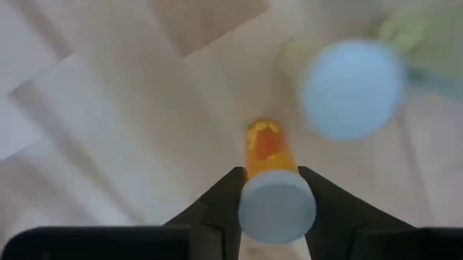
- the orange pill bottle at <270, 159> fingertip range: 2.1 cm
